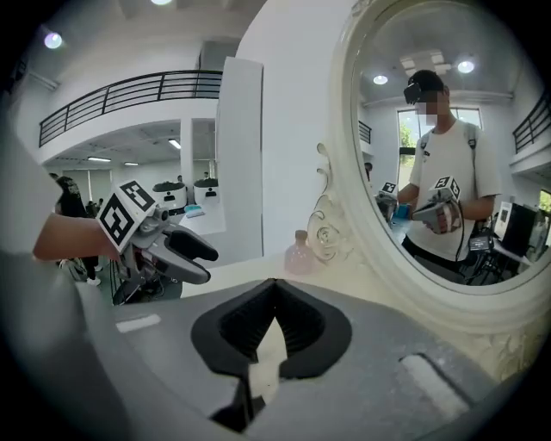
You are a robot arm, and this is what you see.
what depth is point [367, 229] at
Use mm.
Approximately 214 millimeters.
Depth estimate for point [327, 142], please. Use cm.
Approximately 26.3 centimeters.
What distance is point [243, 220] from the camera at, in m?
Approximately 0.834 meters.
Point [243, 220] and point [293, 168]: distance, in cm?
Approximately 49.3 centimeters.
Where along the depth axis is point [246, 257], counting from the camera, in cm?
Approximately 92.5 centimeters.
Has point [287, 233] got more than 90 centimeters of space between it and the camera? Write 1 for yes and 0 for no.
0
